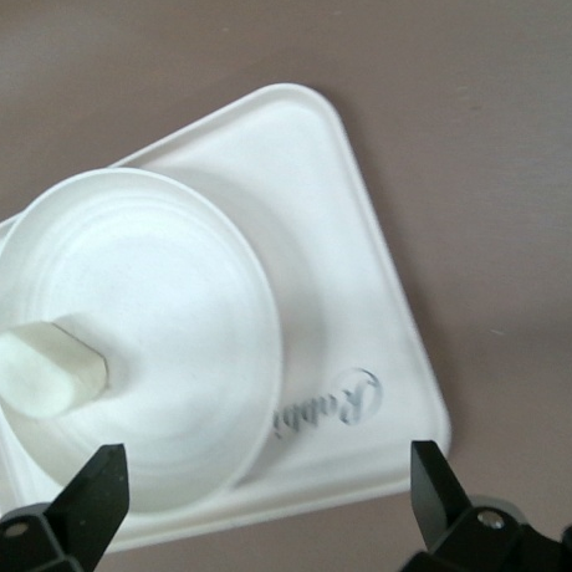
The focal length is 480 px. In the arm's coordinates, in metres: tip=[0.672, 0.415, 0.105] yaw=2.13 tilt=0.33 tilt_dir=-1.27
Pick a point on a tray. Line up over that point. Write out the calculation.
Tray: at (269, 156)
Spot straight below the gripper: (338, 380)
Gap right in the image ≈ -0.037 m
Gap up in the image ≈ 0.122 m
Image right, in the arm's axes = (cos(yaw), sin(yaw)) = (cos(2.13), sin(2.13)) = (-0.531, 0.848)
Image up, in the arm's axes = (-sin(yaw), cos(yaw)) = (-0.848, -0.531)
Move = gap right × image right + gap up × image up = -0.037 × (-0.531, 0.848) + 0.122 × (-0.848, -0.531) = (-0.084, -0.096) m
New position = tip + move = (0.672, 0.415) + (-0.084, -0.096) = (0.588, 0.319) m
Distance to move = √((-0.084)² + (-0.096)²) = 0.128 m
Lined up before the move (within 0.02 m)? 0.128 ≥ 0.02, so no
